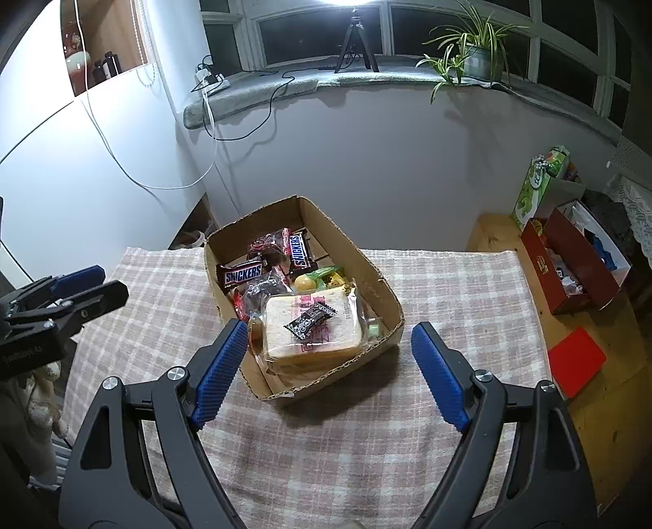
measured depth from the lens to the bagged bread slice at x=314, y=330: 244 millimeters
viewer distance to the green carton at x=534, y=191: 568 millimeters
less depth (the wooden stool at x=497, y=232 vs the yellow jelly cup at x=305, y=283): the yellow jelly cup
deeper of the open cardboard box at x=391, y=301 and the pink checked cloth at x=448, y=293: the pink checked cloth
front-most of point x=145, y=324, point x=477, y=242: point x=145, y=324
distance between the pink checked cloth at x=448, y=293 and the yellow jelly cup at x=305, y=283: 193 millimeters
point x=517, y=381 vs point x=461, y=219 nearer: point x=517, y=381
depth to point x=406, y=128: 582 millimeters
